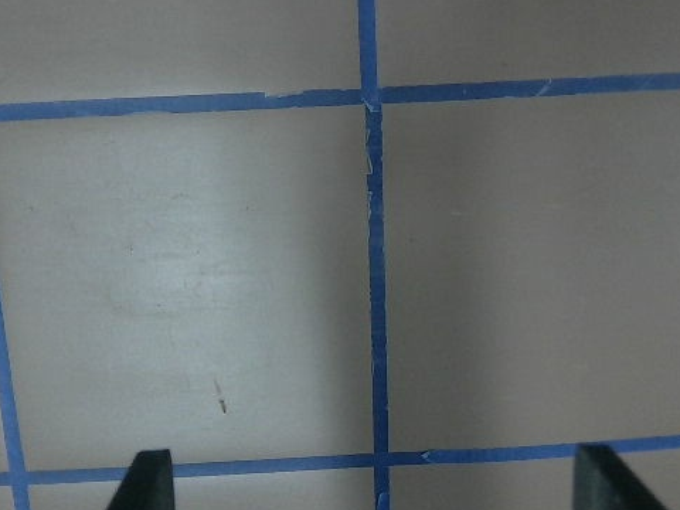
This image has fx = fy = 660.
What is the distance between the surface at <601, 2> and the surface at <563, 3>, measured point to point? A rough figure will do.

23 millimeters

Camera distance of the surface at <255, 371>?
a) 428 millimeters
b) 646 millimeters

a

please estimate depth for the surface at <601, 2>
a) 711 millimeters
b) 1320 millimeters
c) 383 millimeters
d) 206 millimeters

c

